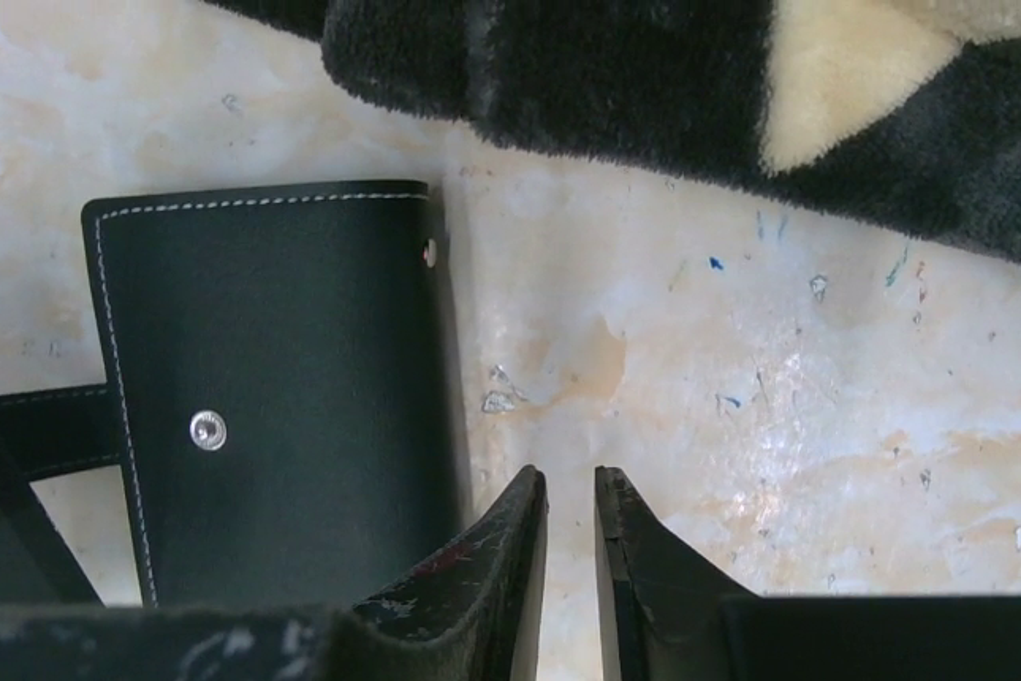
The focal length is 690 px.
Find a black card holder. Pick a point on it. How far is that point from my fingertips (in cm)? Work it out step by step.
Where the fingertips would meet: at (572, 479), depth ≈ 14.9 cm
Black card holder: at (266, 284), depth ≈ 15.0 cm
Forward = object depth - fingertip depth = 15.0 - 14.9 = 0.1 cm
Right of the fingertips ≈ -6.8 cm
Down from the fingertips ≈ -4.3 cm
Total distance = √(forward² + right² + down²) = √(0.1² + (-6.8)² + (-4.3)²) = 8.0 cm
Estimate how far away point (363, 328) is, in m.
0.152
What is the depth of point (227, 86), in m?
0.163
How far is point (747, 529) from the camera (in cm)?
17.7
